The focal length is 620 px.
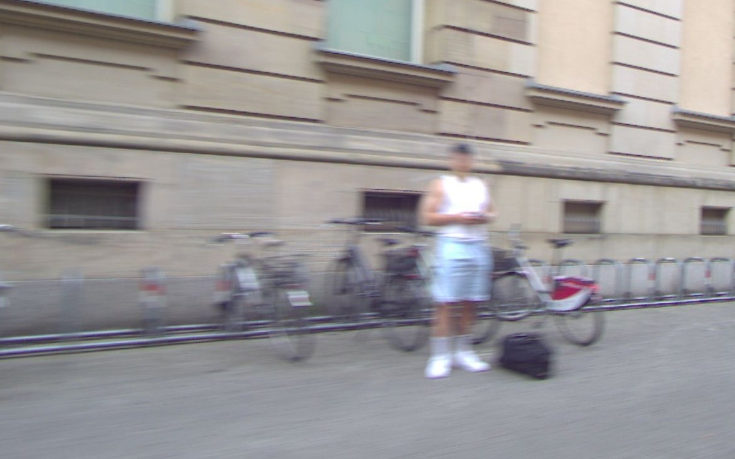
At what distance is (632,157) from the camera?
33.3 feet

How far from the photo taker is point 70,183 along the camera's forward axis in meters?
6.19

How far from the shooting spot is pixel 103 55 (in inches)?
249

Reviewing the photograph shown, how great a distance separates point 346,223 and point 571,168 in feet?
12.7

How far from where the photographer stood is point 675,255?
10.5m

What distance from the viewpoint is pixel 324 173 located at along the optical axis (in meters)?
7.24

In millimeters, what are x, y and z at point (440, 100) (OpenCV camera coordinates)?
(980, -1654, 8310)

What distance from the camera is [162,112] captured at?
6.56 meters

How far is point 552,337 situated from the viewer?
6537 millimetres

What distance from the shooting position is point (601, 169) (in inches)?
379

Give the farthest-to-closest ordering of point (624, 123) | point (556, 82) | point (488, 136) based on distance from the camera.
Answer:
point (624, 123) > point (556, 82) > point (488, 136)

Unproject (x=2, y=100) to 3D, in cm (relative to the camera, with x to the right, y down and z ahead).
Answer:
(-335, -114, 585)

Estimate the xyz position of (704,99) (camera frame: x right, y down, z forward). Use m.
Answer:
(6.21, -2.31, 11.25)

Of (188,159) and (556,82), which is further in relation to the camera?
(556,82)

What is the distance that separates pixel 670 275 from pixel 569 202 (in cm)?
246

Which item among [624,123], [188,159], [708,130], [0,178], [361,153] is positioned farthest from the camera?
[708,130]

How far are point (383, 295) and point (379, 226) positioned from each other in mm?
1778

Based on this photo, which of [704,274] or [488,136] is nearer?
[488,136]

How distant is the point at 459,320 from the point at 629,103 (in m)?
6.46

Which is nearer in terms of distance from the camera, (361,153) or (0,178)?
(0,178)

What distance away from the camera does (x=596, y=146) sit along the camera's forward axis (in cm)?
989

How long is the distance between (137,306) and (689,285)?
905 cm

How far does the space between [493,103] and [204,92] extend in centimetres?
407
